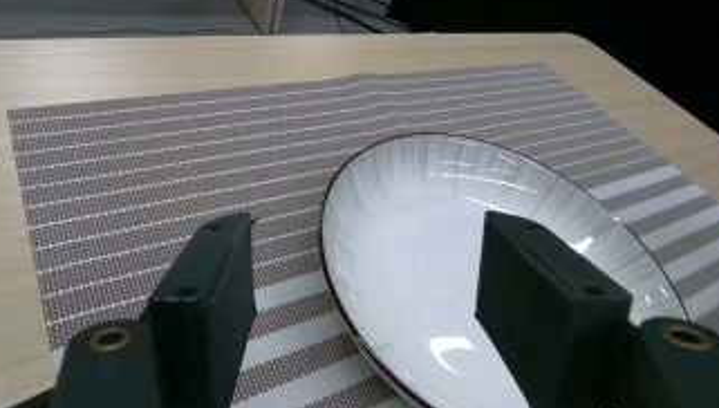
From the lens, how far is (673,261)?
324 mm

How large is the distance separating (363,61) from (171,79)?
155 millimetres

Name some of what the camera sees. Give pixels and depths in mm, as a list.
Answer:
- white plate (417, 240): 268 mm

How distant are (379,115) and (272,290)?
17.1 centimetres

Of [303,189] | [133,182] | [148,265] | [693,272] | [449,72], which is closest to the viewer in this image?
[148,265]

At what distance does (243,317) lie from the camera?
0.09 m

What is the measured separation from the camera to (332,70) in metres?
0.37

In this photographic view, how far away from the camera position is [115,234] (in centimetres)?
22.0

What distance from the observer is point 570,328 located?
0.07 meters

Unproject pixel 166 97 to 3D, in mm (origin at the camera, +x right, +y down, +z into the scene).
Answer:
(-120, -66, 298)

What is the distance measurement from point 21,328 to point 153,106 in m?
0.15

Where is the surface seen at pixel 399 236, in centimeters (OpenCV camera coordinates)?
(2.1, 1.8, 26.5)

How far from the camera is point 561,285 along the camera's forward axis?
0.07 m

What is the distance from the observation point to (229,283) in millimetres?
81

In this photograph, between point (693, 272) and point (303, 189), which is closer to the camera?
point (303, 189)

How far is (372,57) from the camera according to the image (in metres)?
0.41

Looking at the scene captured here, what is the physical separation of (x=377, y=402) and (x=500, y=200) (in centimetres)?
14.8

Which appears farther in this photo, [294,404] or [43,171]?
[43,171]
